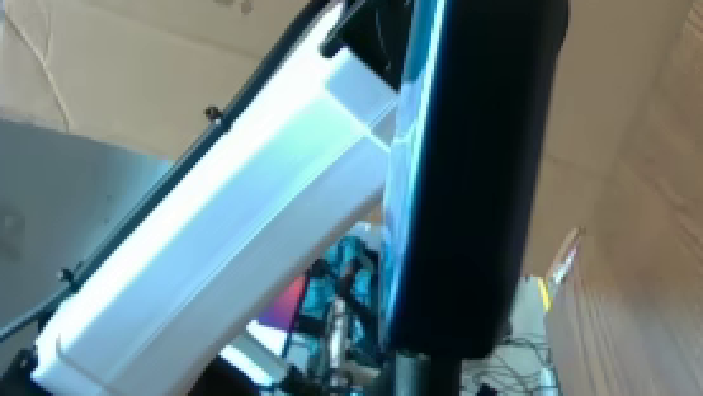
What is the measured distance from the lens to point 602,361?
78.1 cm

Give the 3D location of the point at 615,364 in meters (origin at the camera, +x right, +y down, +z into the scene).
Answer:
(0.248, 0.156, 0.757)

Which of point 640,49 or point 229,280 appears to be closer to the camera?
point 229,280

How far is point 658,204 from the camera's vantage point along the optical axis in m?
0.760

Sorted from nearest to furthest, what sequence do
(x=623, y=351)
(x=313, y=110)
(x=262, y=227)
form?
(x=313, y=110), (x=262, y=227), (x=623, y=351)

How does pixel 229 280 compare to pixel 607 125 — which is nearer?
pixel 229 280

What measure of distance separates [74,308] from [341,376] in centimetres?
242.1

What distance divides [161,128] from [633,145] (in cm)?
50.1

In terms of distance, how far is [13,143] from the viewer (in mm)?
3987

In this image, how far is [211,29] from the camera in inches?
33.49

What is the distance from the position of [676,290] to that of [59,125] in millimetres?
640

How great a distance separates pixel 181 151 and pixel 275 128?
63.0cm

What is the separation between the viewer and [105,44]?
0.867m

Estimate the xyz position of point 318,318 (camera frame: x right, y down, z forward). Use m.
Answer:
(-0.098, 0.389, 2.729)

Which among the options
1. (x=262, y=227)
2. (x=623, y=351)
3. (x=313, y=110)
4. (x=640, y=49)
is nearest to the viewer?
(x=313, y=110)

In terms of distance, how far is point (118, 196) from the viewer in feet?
13.397

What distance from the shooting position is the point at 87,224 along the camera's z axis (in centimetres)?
414.0

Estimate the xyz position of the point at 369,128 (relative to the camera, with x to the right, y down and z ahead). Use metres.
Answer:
(0.007, -0.023, 0.271)

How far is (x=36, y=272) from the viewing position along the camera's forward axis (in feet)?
13.923

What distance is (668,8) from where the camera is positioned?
82.6cm
